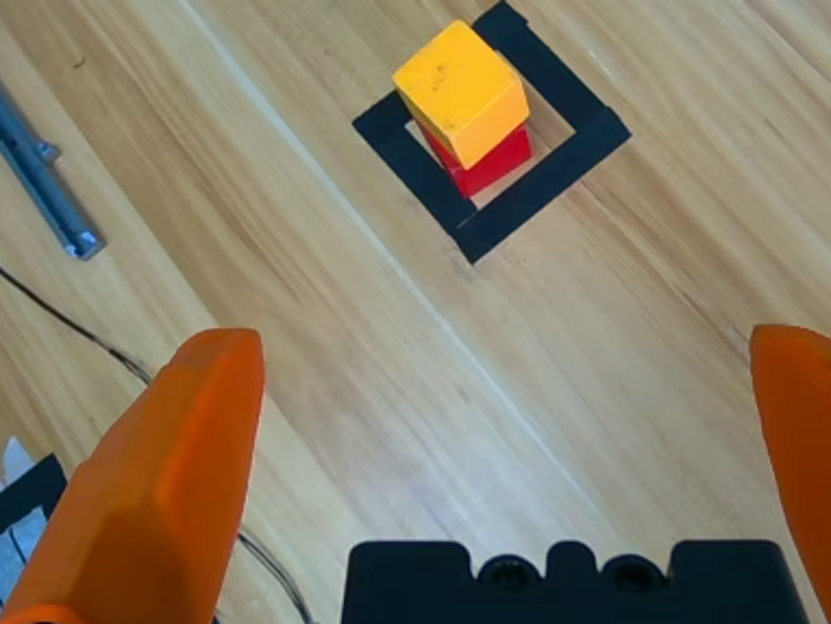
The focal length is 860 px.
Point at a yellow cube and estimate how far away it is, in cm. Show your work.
Location: (462, 90)
Edge pixels: (421, 51), (506, 135)
Size in pixels = √((506 - 421)² + (135 - 51)²) = 120 px
True size ≈ 5.1 cm
Depth = focal length × true size / size in pixels = 860 × 5.1 / 120 = 36.5 cm
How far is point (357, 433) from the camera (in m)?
0.416
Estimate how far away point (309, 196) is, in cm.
44.3
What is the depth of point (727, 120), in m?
0.417
